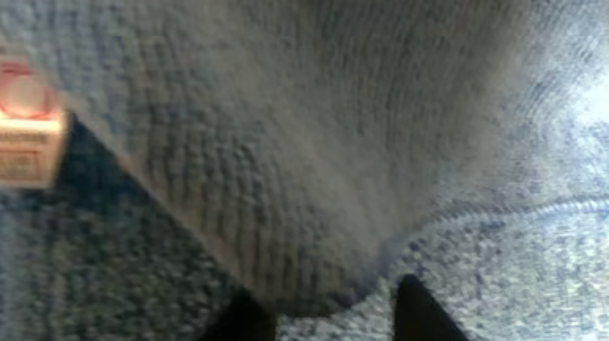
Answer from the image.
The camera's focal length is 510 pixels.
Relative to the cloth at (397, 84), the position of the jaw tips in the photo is lower.
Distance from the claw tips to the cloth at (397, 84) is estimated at 4 cm.
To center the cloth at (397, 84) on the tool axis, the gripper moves 1 cm to the right and 3 cm up.
